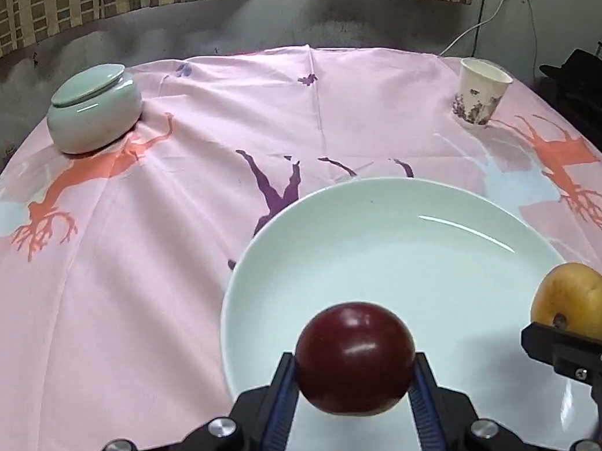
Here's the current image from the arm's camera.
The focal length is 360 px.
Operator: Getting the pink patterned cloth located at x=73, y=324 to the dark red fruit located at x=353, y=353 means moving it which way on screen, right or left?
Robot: right
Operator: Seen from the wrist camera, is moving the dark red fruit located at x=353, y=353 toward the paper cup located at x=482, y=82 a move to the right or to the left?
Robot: right
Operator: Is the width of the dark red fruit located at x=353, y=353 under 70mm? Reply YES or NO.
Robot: YES
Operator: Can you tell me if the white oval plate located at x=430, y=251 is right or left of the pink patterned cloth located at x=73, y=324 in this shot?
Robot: right
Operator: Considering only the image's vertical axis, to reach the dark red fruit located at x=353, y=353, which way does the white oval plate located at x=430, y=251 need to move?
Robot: down
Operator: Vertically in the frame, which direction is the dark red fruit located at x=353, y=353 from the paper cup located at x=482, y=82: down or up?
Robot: down
